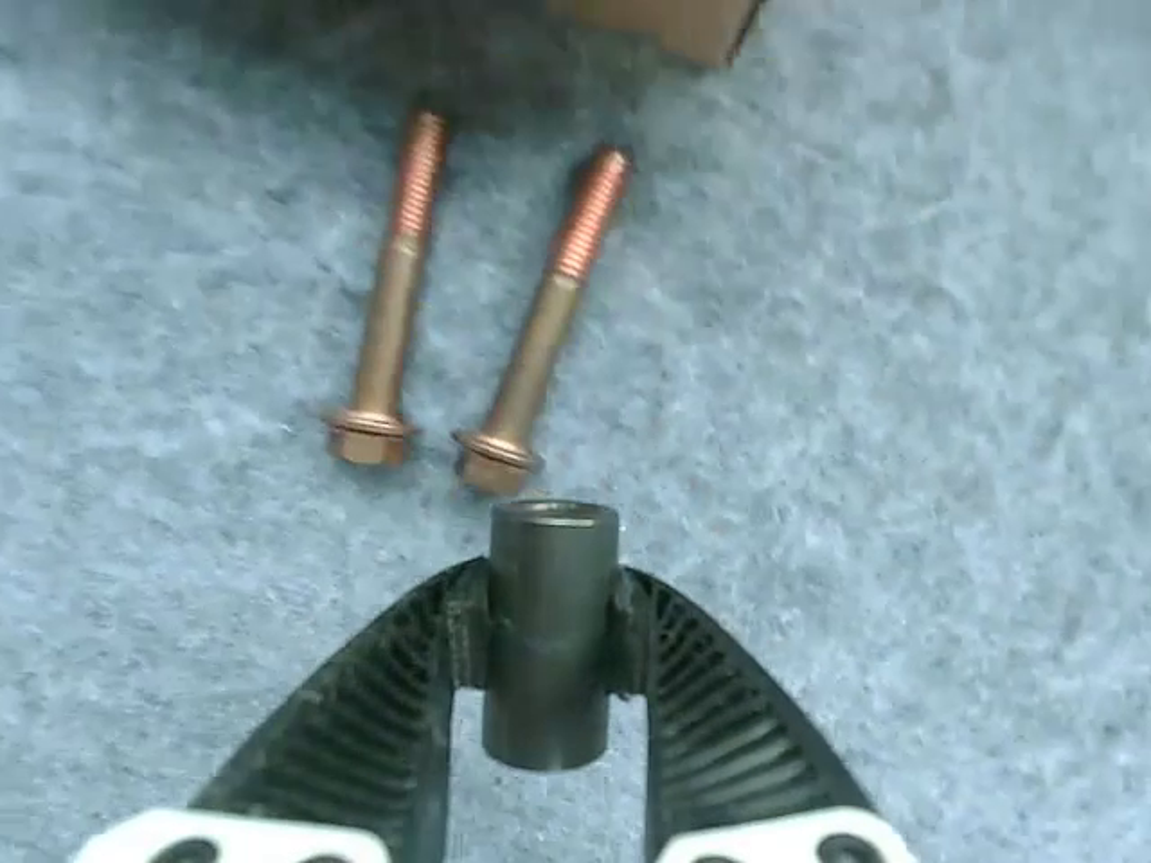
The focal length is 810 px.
how long the black sleeve in real life
[A] 38 millimetres [B] 19 millimetres
A
Before I do anything, I need to know how wide the black sleeve is. A rough figure will do.
17 millimetres
